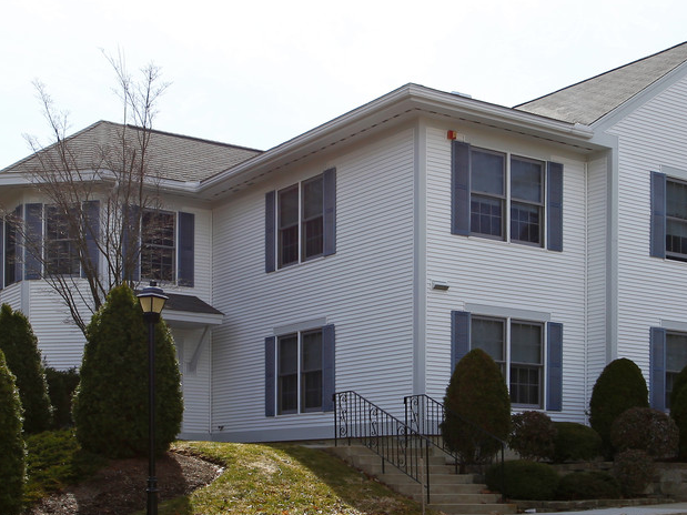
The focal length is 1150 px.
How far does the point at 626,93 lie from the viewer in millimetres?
22568

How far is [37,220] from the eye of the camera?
2441cm

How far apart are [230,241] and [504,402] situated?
8955 millimetres

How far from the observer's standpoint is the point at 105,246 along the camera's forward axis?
22.5 metres

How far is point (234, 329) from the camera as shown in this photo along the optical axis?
2450 cm

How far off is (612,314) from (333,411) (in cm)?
546

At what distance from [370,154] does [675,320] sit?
6880 millimetres

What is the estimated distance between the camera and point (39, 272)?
2403 cm

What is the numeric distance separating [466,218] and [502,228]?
0.99 metres

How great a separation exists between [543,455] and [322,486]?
3906 millimetres

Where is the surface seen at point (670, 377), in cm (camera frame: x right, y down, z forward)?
(640, 235, 2214)

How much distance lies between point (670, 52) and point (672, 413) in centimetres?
838

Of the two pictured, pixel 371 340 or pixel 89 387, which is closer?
pixel 89 387

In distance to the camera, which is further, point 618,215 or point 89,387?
point 618,215

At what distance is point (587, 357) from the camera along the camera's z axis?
21.4m

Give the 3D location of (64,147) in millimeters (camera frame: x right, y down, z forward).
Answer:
(-5380, -2136, 22558)

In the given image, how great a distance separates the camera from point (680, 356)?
22.5 metres

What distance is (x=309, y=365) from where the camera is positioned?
868 inches

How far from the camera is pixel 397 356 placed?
19756 millimetres

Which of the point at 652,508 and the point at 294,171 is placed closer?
the point at 652,508

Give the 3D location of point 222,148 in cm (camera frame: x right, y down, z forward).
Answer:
(-311, -282, 2985)
